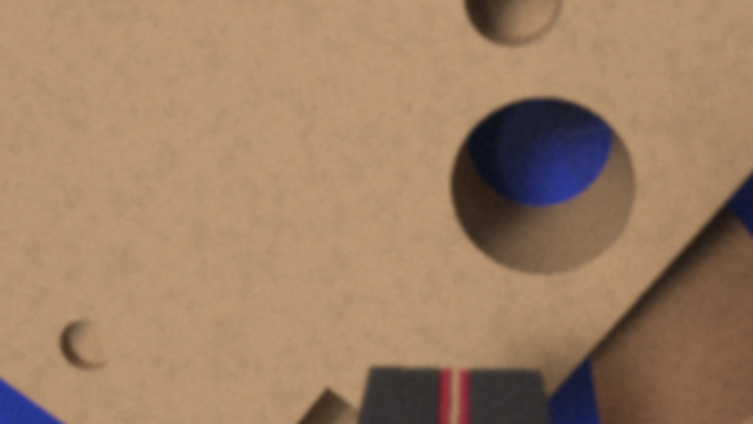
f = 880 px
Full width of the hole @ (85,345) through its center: 1 centimeter
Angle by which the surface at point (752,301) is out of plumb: 0 degrees
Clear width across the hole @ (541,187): 3 centimeters
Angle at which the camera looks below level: 71 degrees
